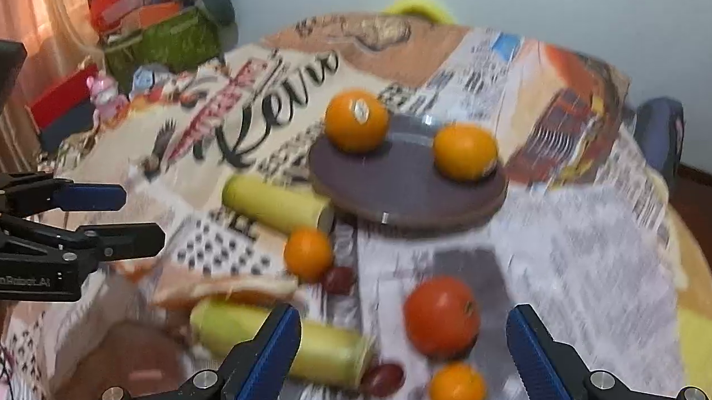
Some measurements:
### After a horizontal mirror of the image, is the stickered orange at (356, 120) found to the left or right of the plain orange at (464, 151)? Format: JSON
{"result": "right"}

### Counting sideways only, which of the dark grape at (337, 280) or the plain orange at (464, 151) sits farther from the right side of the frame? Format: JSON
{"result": "the dark grape"}

